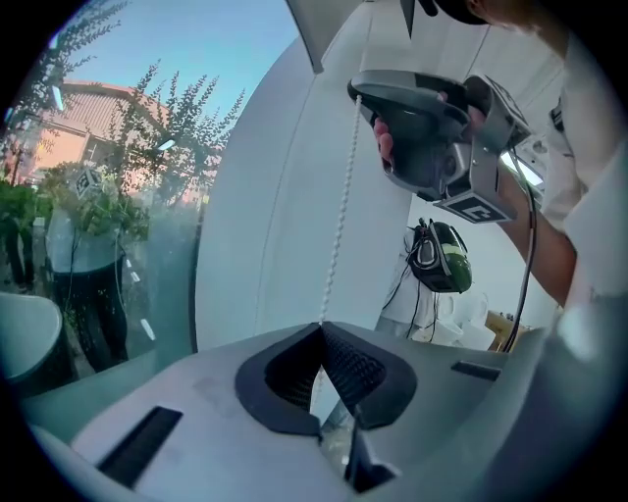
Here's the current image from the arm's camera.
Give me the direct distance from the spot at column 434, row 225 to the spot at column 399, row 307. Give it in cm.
48 centimeters
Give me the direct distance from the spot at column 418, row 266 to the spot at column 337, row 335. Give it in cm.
80 centimeters
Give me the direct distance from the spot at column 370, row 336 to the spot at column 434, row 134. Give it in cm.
18 centimeters
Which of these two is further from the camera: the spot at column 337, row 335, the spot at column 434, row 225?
the spot at column 434, row 225
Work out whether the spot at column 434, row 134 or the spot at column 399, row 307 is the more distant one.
the spot at column 399, row 307
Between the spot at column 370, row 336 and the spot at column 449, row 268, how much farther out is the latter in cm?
50 centimeters
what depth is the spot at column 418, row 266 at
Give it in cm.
68 centimeters
